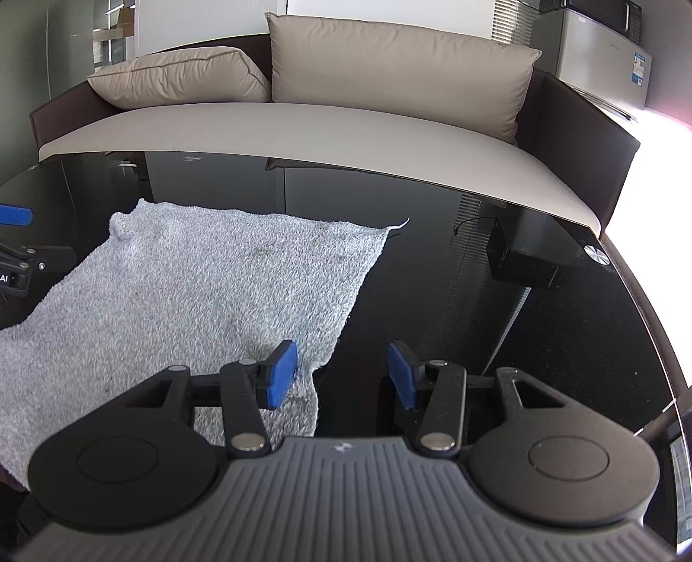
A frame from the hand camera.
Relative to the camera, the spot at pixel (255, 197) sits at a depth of 13 in.
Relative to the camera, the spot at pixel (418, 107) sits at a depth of 38 in.
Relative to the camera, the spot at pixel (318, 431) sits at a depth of 6 in.
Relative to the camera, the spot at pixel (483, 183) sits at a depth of 21 in.
